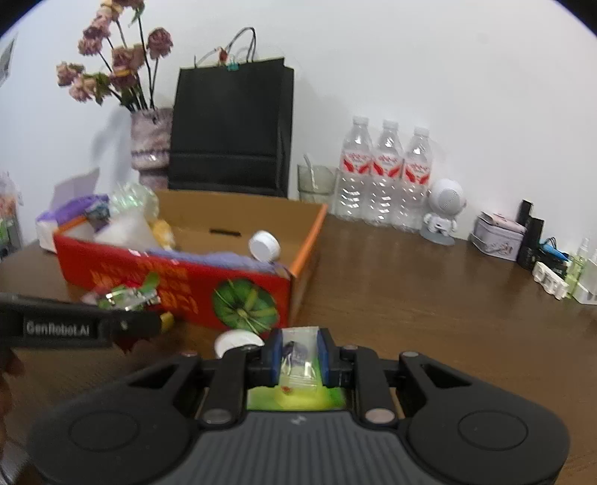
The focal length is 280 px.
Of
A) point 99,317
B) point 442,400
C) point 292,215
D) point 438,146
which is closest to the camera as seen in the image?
point 442,400

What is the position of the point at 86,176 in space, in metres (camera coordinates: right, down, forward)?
(-0.390, -0.168, 0.371)

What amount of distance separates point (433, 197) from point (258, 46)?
1.715 ft

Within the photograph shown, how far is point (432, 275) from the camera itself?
0.389 m

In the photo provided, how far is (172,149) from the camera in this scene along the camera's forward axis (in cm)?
52.1

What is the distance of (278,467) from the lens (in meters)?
0.041

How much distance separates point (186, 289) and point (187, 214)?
270mm

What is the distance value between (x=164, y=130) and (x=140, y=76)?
208mm

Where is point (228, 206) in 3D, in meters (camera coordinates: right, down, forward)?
(-0.117, -0.101, 0.435)

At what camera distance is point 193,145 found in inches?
20.21

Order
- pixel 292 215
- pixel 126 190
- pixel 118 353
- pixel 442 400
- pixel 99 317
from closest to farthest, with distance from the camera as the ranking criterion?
pixel 442 400
pixel 99 317
pixel 118 353
pixel 126 190
pixel 292 215

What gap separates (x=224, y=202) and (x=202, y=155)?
0.174 meters

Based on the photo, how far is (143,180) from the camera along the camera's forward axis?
0.583m

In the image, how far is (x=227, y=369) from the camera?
0.079 m

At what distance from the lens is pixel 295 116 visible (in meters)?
0.552

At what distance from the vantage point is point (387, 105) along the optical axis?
0.497 meters

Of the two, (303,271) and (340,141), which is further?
(340,141)

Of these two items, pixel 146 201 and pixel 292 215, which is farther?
pixel 292 215

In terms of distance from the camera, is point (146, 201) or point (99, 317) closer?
point (99, 317)

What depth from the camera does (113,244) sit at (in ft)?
0.787

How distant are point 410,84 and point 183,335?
0.612 m

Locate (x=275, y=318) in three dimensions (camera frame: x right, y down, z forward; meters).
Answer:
(-0.021, 0.041, 0.225)

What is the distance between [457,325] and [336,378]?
26.0 cm
